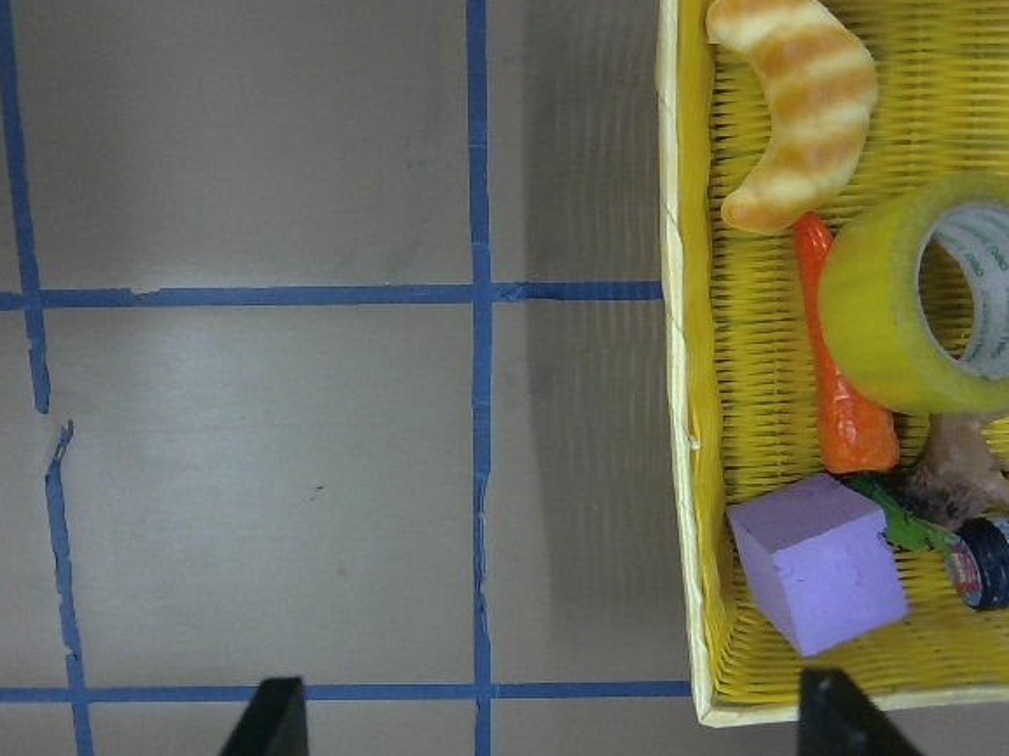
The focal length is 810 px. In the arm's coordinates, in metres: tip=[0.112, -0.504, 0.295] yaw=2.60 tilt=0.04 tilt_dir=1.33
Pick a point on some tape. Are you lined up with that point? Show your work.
Tape: pixel (981, 215)
Spot straight below the gripper: (507, 434)
Gap right in the image: about 0.222 m
Gap up in the image: about 0.108 m
Image right, in the arm's axes = (cos(yaw), sin(yaw)) = (cos(2.60), sin(2.60)) = (-0.857, 0.516)
Image up, in the arm's axes = (-sin(yaw), cos(yaw)) = (-0.516, -0.857)
Move = gap right * image right + gap up * image up = 0.222 * (-0.857, 0.516) + 0.108 * (-0.516, -0.857) = (-0.246, 0.022) m
Goal = tip + move = (0.112, -0.504) + (-0.246, 0.022) = (-0.134, -0.482) m
Length of the move = sqrt((-0.246)^2 + 0.022^2) = 0.247 m
Lined up (within 0.02 m)? 0.247 >= 0.02, so no
